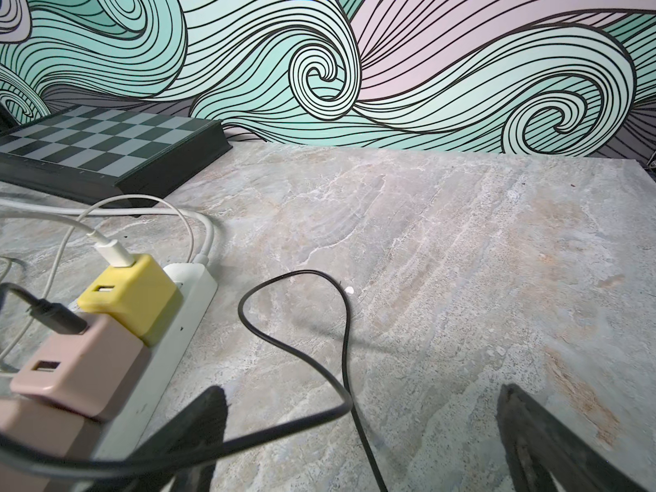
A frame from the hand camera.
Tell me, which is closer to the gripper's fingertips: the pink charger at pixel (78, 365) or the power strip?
pink charger
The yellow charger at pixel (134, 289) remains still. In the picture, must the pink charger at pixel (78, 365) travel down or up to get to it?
up
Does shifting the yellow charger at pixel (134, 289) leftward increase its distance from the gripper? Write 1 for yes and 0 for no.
1
